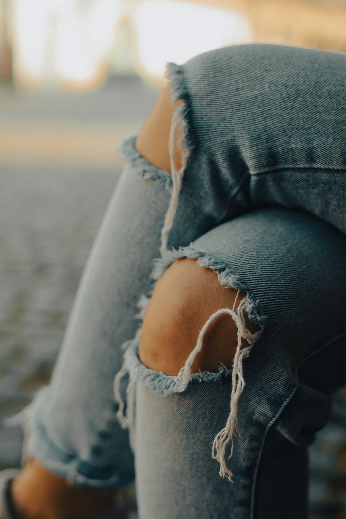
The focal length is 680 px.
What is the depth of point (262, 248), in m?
0.67
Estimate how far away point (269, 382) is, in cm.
65.2
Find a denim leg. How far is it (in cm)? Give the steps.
Position in the image: (100, 338)
Edge pixels: (69, 478), (139, 156)
Apparent size = √((139 - 69)² + (478 - 156)²) = 330 px
True size ≈ 41.1 cm
Depth = focal length · true size / apparent size = 680 · 41.1 / 330 = 84.7 cm
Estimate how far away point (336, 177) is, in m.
0.69
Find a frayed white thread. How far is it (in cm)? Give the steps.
Position in the image: (235, 382)
Edge pixels: (221, 476), (238, 290)
Apparent size = √((238 - 221)² + (476 - 290)²) = 187 px
True size ≈ 17.5 cm
Depth = focal length · true size / apparent size = 680 · 17.5 / 187 = 63.6 cm
